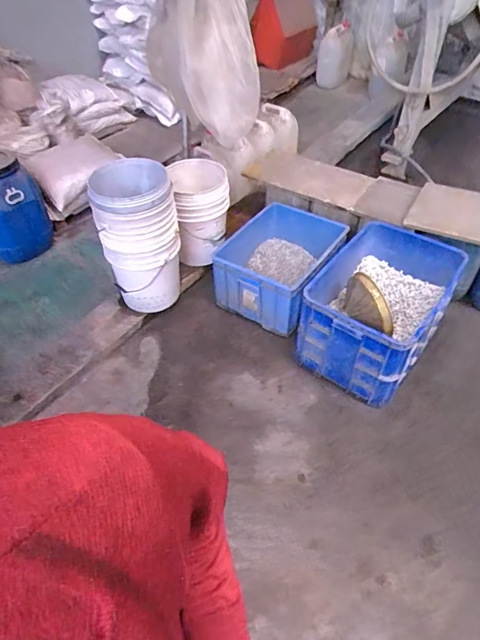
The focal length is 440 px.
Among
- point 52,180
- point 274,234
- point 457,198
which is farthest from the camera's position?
point 52,180

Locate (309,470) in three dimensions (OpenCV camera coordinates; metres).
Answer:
(0.236, 0.514, 1.513)

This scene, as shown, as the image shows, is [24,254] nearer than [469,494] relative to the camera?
No

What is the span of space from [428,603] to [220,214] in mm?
1575

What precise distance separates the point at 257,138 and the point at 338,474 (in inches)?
71.98

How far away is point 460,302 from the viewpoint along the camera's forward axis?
2050mm

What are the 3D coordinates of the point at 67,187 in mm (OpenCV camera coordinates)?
(-985, -756, 2479)

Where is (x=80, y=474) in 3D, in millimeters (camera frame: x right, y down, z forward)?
(-63, 61, 171)

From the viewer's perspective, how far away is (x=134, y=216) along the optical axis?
5.221 ft

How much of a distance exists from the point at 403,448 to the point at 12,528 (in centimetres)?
160.0

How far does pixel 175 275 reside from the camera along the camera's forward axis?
72.24 inches

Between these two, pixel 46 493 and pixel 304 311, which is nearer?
pixel 46 493

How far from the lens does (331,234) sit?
6.984ft

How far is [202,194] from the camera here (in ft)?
6.215

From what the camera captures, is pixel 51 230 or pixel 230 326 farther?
pixel 51 230

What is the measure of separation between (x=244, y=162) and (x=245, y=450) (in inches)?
70.81

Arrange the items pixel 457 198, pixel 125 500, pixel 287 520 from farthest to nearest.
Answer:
pixel 457 198, pixel 287 520, pixel 125 500

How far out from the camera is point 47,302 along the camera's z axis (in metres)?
2.344

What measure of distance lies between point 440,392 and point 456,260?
0.538 meters

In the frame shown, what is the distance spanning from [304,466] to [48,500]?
145.8 centimetres

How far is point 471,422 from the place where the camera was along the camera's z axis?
1685mm

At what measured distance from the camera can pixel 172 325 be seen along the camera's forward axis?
6.469ft

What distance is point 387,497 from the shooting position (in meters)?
1.445
